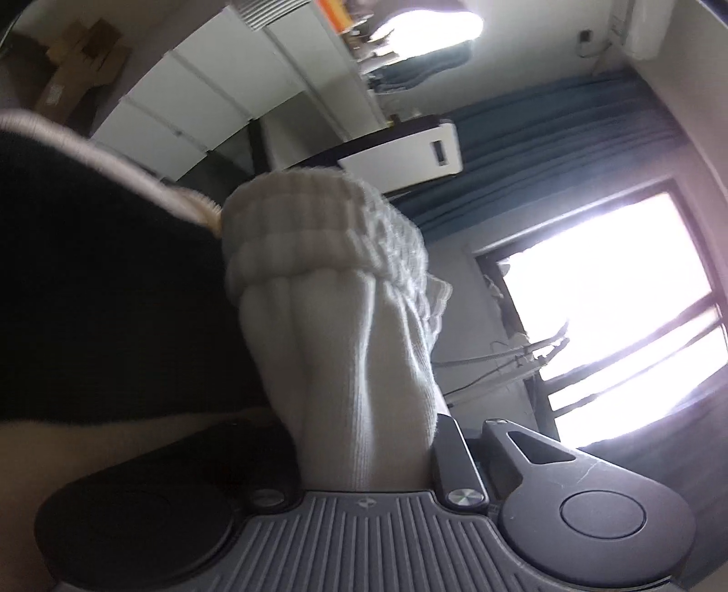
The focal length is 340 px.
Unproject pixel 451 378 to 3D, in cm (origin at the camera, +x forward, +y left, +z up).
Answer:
(150.3, -37.2, -25.2)

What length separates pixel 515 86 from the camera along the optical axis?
1.51 meters

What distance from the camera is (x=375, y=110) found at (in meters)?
1.02

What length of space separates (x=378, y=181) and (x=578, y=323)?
1258 millimetres

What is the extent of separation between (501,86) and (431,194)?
2.729 ft

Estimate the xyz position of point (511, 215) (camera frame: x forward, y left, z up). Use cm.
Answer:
(159.4, -72.8, 54.6)

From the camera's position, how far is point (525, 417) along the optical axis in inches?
58.06

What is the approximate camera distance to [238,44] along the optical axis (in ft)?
1.90

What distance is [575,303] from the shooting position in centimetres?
158.9

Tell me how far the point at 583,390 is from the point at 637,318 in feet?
1.70

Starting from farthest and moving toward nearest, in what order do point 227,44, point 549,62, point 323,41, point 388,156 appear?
point 549,62 > point 388,156 > point 323,41 > point 227,44

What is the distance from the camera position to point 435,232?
5.304ft

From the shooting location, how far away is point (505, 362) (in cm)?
145.2

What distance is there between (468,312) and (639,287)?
1.04 metres

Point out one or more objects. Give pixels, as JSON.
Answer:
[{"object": "bunched white sock", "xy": [332, 292]}]

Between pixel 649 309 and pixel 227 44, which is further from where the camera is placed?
pixel 649 309

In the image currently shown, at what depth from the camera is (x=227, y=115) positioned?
0.79 metres

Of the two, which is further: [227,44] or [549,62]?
[549,62]
